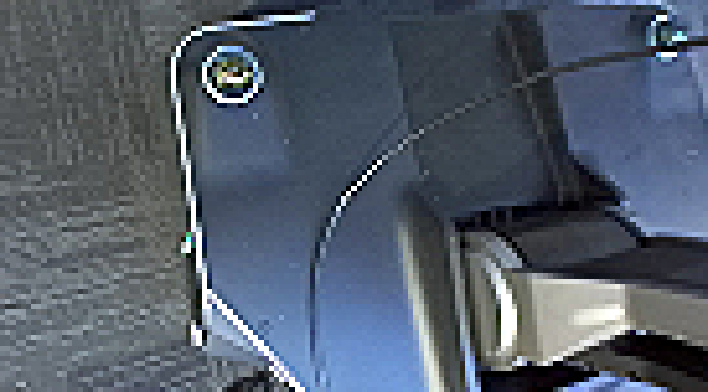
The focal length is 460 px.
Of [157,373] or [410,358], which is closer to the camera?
[410,358]

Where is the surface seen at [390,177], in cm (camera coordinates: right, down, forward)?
(3.5, -1.8, 46.7)

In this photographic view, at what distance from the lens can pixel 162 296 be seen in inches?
26.05

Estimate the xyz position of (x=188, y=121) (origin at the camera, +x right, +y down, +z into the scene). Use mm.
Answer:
(-151, -68, 414)

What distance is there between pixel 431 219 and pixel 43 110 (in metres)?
0.545

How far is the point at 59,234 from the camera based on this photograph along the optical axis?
61.6 centimetres

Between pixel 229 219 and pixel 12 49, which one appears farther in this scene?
pixel 12 49

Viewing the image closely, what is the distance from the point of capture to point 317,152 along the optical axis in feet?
1.473

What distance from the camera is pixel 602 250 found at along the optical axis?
0.418 meters

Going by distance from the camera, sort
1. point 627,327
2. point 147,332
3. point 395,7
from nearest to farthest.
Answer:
point 627,327 < point 147,332 < point 395,7

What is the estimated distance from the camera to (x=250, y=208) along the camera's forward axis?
16.61 inches

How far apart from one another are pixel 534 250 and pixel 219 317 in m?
0.283

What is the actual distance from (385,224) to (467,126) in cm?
17.0

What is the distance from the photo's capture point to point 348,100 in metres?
0.468

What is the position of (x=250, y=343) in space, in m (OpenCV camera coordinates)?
(-0.093, 0.133, 0.410)

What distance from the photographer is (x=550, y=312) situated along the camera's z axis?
356 mm

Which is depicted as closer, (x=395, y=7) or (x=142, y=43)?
(x=142, y=43)

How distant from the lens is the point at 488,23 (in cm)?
59.5

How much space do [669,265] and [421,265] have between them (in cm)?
19.3

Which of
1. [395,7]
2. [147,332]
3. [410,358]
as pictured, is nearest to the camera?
[410,358]

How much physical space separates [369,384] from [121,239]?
42.4 cm

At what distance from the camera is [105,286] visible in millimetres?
635

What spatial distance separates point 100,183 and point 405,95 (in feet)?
1.447
